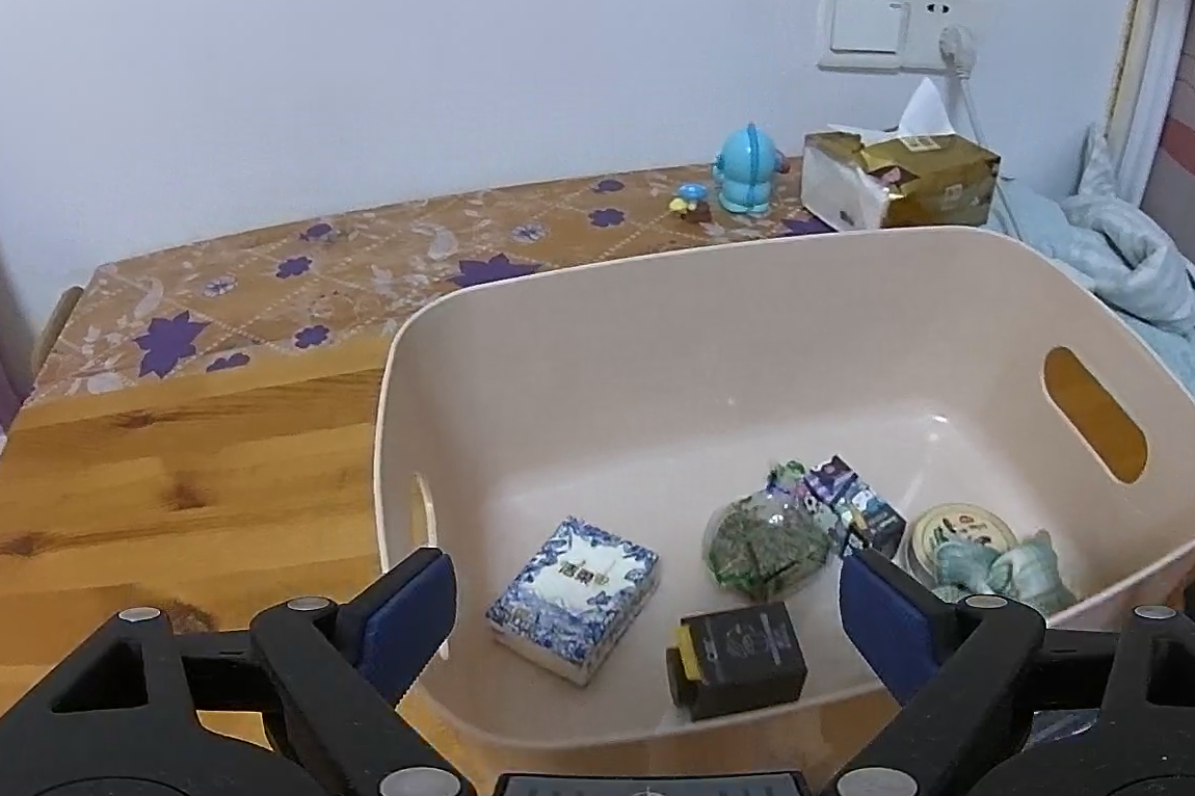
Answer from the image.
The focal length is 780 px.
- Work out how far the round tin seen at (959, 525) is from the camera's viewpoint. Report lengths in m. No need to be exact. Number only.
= 0.33
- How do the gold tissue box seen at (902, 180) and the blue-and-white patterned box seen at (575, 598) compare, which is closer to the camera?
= blue-and-white patterned box
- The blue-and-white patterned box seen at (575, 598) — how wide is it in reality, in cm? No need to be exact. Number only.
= 5
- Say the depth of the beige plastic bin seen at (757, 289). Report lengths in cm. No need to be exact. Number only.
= 35
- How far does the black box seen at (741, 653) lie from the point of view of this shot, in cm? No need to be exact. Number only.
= 26
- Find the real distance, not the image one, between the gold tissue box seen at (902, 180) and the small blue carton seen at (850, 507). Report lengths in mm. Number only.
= 294
